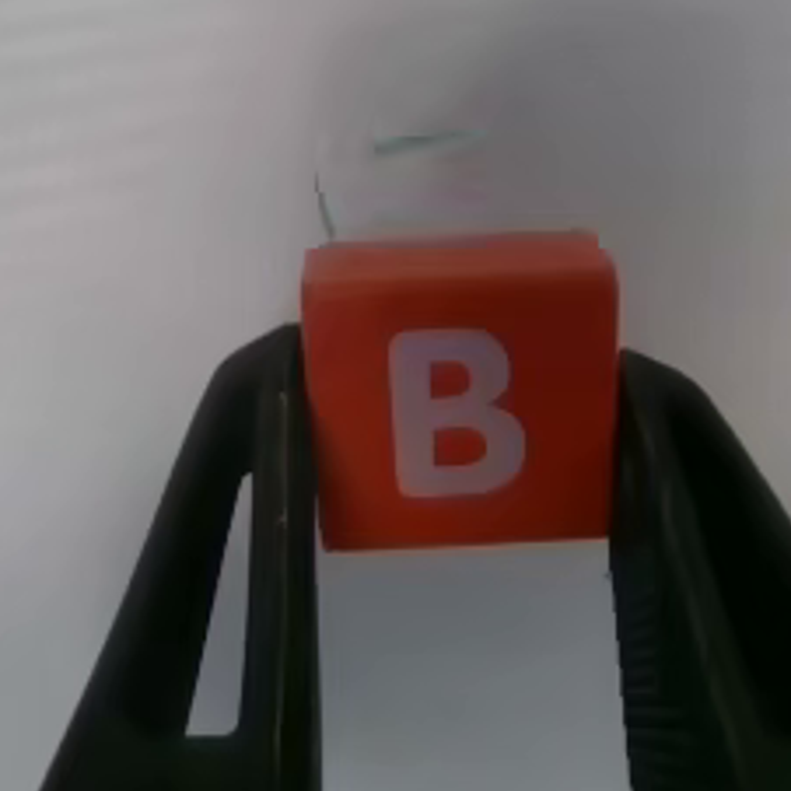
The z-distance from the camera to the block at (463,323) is 10.6 cm.
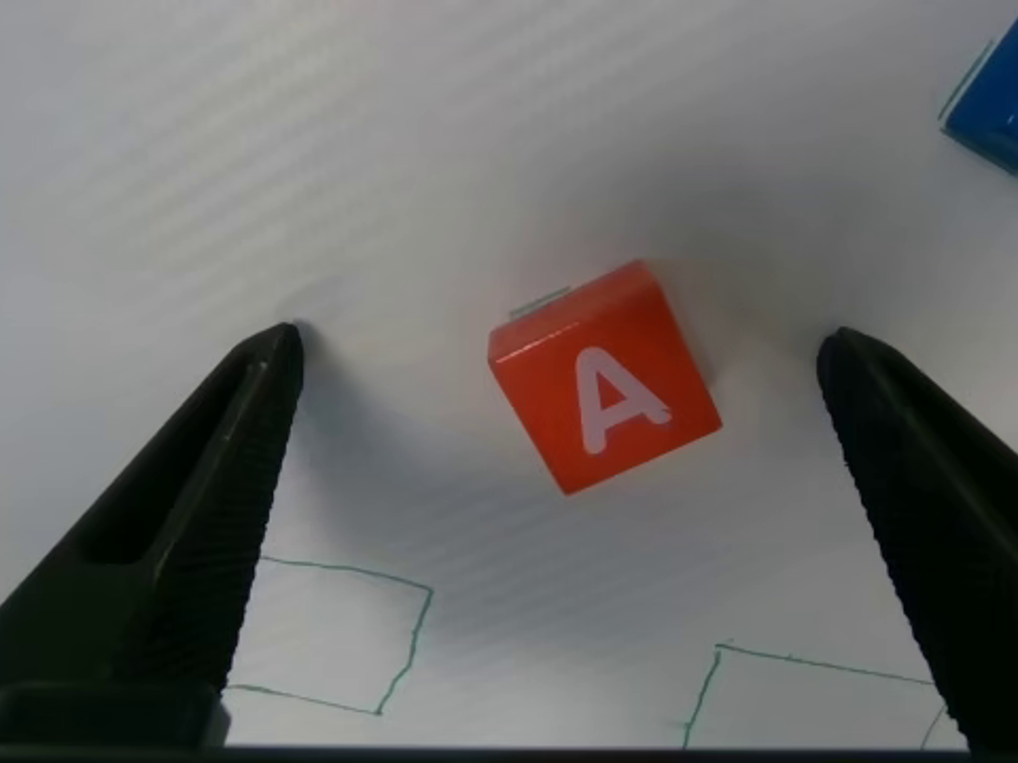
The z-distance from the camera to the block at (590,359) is 10.9 cm.
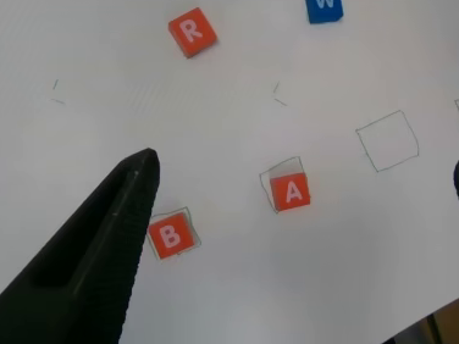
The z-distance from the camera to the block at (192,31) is 32.8 cm.
